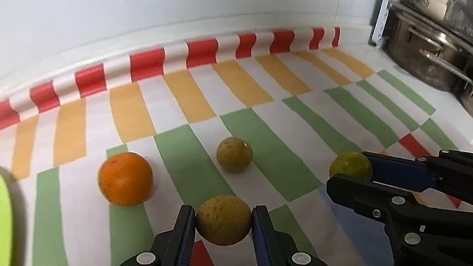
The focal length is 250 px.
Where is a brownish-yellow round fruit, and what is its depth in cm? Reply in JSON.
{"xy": [224, 220], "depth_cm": 11.0}
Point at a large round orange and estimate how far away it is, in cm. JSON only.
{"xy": [126, 173], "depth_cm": 15.9}
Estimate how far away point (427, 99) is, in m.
0.324
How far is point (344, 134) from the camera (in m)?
0.241
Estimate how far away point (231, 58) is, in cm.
34.0
